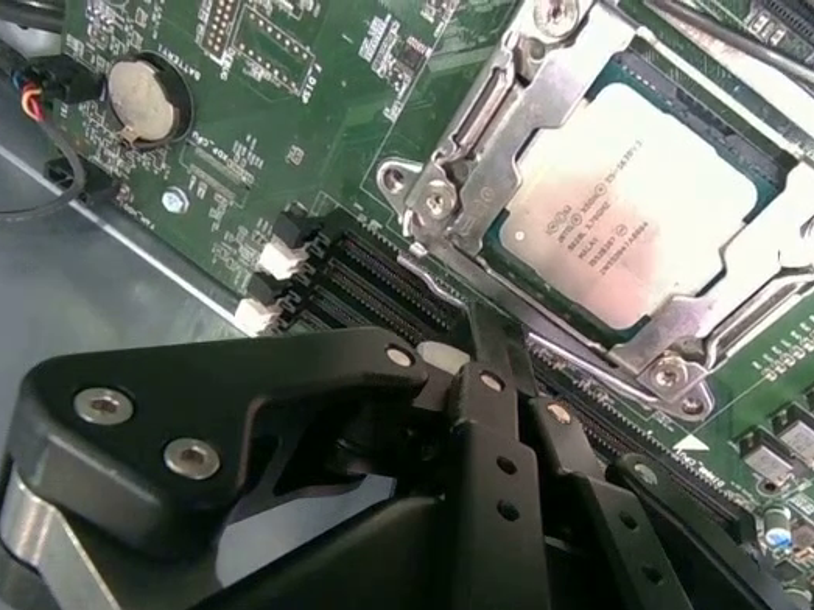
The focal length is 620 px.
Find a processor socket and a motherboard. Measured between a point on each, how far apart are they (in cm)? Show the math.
Processor socket: at (624, 210), depth ≈ 13.1 cm
Motherboard: at (712, 245), depth ≈ 13.0 cm
Difference across the image ≈ 2.0 cm
Depth difference = 13.1 - 13.0 = 0.1 cm
Total distance = √(difference across the image² + depth difference²) = √(2.0² + 0.1²) = 2.0 cm
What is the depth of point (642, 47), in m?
0.118
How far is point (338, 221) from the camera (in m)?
0.158
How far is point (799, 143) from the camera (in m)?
0.119
